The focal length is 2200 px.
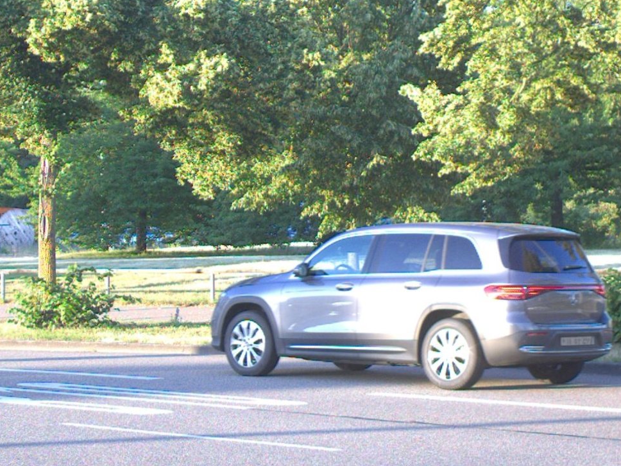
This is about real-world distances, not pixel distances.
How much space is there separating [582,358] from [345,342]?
283cm

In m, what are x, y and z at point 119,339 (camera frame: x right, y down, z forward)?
(-2.62, 1.44, 29.96)

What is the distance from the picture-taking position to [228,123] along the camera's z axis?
33.4m

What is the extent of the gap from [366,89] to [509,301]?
19490 millimetres

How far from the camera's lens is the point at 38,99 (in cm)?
3347

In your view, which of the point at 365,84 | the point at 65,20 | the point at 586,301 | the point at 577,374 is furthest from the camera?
the point at 365,84

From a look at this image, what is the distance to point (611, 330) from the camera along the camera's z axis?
21.2m

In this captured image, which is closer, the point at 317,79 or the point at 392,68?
the point at 317,79

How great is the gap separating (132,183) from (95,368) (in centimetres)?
5289

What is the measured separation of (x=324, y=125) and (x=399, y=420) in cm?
2046

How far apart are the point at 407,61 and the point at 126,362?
527 inches

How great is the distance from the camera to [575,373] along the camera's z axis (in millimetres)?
24378

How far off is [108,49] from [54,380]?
9.94m

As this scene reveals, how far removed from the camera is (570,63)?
28.3 metres

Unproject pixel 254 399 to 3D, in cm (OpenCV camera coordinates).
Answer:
(-52, 153, 2034)

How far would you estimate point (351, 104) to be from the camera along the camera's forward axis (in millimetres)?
38538

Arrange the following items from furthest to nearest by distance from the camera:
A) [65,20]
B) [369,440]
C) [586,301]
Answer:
[65,20] > [586,301] > [369,440]

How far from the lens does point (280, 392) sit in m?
21.2

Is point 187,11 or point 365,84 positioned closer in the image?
point 187,11

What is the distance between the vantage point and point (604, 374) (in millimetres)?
22362

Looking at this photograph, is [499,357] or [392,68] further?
[392,68]

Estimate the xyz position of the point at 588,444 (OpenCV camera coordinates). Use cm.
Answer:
(205, 155, 1633)

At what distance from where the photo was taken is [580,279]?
21.1m
